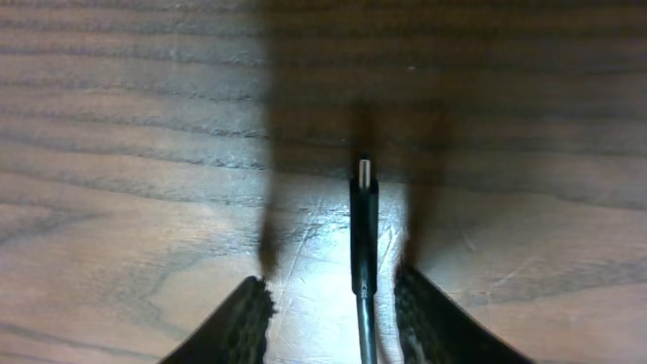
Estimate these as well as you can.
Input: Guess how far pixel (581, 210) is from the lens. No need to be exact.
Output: 8 centimetres
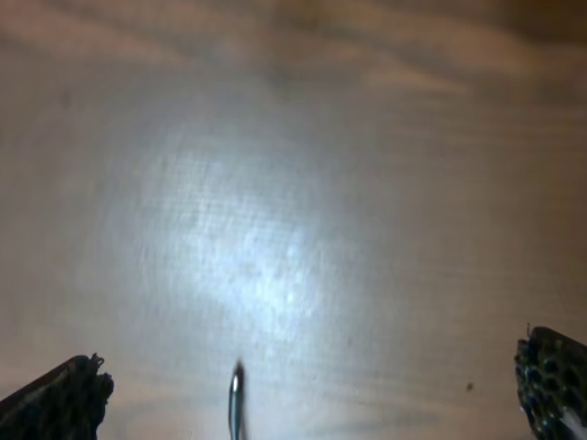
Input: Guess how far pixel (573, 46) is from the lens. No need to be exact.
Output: 15 centimetres
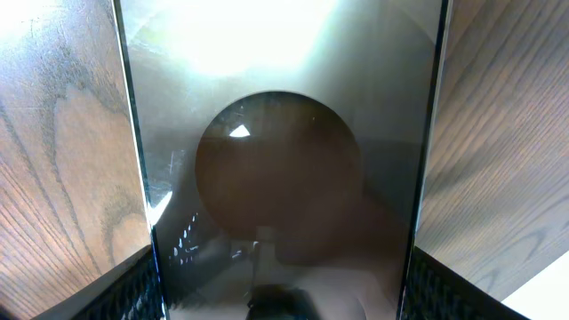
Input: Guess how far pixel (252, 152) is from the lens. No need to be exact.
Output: 8 centimetres
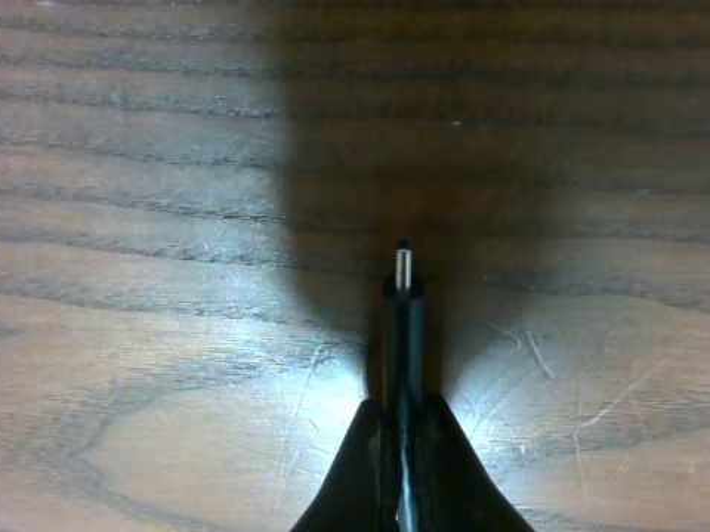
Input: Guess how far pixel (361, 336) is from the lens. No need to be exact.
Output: 9 centimetres
